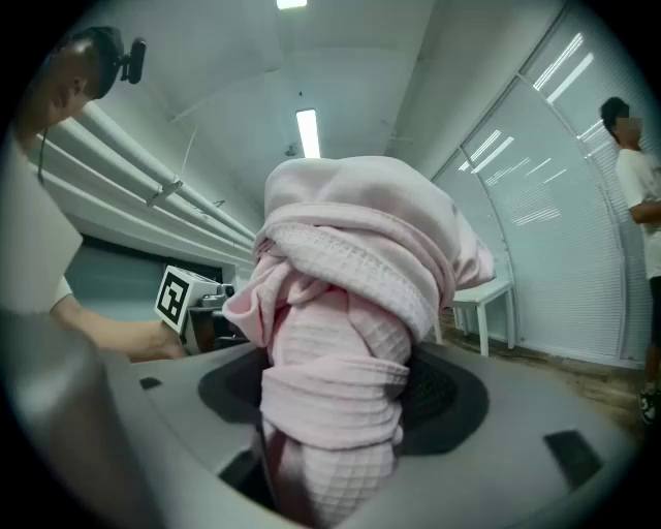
closest to cam between point 211,209 and point 332,131? Answer in JSON. -> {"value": "point 211,209"}
Which object, point 303,136 or point 226,249, has more distance to the camera? Answer in JSON. -> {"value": "point 226,249"}
how much farther is point 228,160 compared to point 220,220
(in metres) Answer in JSON. -> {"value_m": 0.56}
Estimate how far from the lens point 386,121 is. (in metres) Answer in JSON. -> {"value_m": 1.88}
Measure how far point 332,131 and point 303,136 are from each other. (in metres) Answer in JSON. -> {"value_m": 0.84}
how far apart point 220,220 and point 211,209
(in metres) Answer in JSON. -> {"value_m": 0.21}
